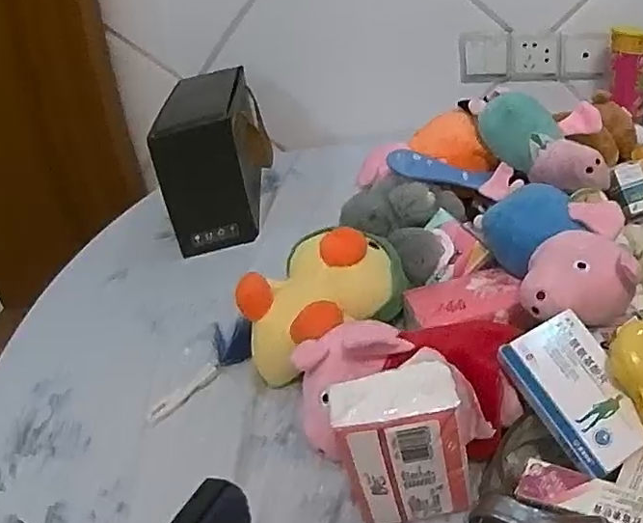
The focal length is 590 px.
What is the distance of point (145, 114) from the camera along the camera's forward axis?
3.562 feet

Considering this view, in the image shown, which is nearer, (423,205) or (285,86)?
(423,205)

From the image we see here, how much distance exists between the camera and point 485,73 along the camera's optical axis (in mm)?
935

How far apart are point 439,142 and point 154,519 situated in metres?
0.532

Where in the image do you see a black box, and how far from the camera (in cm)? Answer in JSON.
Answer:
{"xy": [205, 174], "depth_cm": 75.5}

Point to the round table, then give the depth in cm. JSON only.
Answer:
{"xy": [39, 484], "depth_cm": 52.5}

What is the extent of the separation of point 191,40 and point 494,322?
0.790 meters

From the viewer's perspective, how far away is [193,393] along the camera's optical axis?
0.586 metres

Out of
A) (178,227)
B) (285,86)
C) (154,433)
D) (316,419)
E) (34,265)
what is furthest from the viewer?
(34,265)

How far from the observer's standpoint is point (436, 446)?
0.362 m

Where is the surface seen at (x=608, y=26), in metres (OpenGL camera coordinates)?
(0.450, 0.406, -0.849)

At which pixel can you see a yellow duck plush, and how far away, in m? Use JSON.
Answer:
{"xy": [323, 291], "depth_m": 0.551}

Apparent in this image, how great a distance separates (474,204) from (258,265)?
28.0cm

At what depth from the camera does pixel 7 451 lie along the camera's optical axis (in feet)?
1.891

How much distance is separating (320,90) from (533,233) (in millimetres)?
603

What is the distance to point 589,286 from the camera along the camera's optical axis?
0.443 m

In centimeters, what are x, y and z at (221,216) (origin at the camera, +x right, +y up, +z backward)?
(-13.6, 6.0, -78.8)

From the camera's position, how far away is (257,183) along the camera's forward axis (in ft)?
2.825

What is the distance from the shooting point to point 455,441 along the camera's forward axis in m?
0.365

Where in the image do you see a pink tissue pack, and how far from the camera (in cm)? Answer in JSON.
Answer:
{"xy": [401, 440], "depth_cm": 35.9}

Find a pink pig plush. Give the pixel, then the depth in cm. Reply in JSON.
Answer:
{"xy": [576, 273], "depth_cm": 44.9}

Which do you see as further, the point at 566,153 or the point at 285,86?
the point at 285,86
